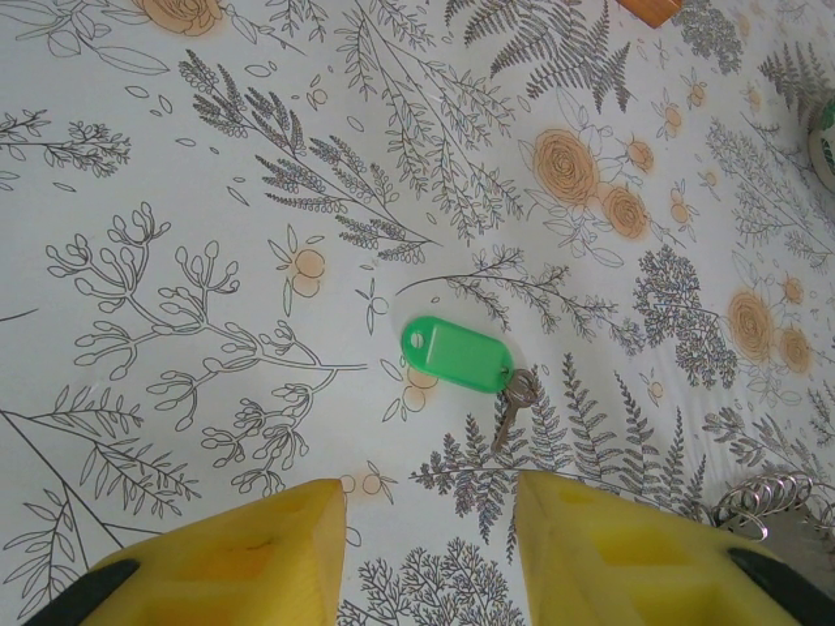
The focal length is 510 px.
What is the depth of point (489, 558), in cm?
18.9
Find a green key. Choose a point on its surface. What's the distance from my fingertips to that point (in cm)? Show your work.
Where the fingertips would meet: at (431, 499), depth ≈ 9.4 cm
Green key: at (441, 348), depth ≈ 19.4 cm
Forward = object depth - fingertip depth = 19.4 - 9.4 = 10.0 cm
Right of the fingertips ≈ 0.6 cm
Down from the fingertips ≈ -2.1 cm
Total distance = √(forward² + right² + down²) = √(10.0² + 0.6² + (-2.1)²) = 10.2 cm
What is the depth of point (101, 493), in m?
0.141
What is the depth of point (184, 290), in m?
0.161
